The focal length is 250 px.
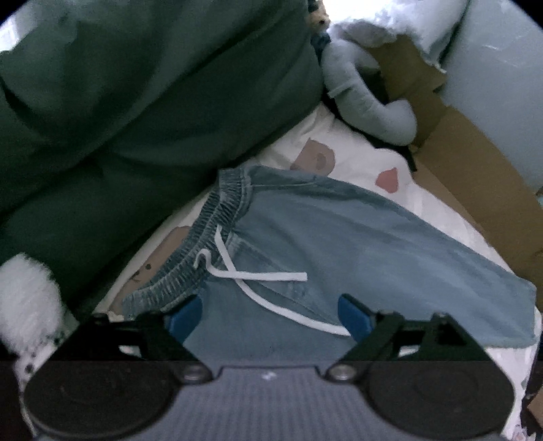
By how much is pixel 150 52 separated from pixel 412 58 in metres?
0.568

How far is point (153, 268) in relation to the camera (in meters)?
0.381

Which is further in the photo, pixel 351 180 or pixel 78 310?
pixel 351 180

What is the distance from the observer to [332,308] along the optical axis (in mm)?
368

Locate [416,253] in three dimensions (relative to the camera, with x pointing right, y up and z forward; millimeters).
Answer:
(285, -25, 434)

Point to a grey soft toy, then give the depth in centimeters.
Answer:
[370, 109], 43.4 centimeters

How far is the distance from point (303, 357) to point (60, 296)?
0.387m

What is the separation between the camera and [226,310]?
0.357 metres

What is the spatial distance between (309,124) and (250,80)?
0.168 m

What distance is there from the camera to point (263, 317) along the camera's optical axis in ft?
1.173

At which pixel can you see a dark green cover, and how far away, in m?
(136, 102), 0.251 m

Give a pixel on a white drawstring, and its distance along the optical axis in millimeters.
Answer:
(258, 276), 364 millimeters

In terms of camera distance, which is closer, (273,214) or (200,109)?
(200,109)

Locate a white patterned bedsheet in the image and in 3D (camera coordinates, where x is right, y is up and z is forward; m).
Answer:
[356, 159], at (0.172, 0.161, 0.468)

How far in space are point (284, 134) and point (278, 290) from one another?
302 millimetres

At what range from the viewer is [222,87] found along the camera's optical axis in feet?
1.057

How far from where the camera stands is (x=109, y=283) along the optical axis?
0.366 meters

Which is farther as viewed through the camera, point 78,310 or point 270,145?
point 270,145

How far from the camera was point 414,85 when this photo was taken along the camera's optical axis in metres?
0.475

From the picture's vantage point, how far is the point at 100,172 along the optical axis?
0.279 m

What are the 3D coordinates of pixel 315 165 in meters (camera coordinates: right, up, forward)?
(0.084, 0.142, 0.461)
